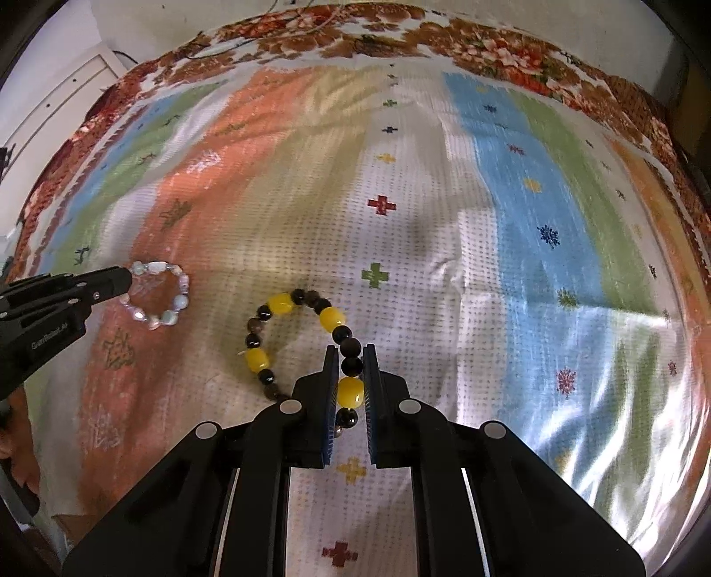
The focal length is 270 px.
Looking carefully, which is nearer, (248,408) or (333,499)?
(333,499)

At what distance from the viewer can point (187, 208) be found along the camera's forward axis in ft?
0.681

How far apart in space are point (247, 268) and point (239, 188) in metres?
0.088

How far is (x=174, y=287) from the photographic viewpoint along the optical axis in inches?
6.80

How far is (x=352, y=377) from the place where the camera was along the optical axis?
0.393 ft

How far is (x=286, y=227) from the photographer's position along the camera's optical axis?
186 millimetres

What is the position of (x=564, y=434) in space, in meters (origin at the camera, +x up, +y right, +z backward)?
(-0.094, 0.137, -0.120)

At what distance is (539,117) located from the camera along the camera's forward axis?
27.8cm

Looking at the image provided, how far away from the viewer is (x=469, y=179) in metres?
0.198

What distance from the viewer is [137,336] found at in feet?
0.517

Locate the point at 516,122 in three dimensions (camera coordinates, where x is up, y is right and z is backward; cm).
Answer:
(22.1, 21.2, -26.2)

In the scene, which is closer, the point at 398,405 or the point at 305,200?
the point at 398,405

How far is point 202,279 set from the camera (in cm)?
17.4

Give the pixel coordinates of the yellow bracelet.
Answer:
(307, 341)

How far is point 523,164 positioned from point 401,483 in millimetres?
291

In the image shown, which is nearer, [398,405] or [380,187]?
[398,405]

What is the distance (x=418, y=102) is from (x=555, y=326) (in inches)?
11.13

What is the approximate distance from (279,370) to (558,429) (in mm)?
181
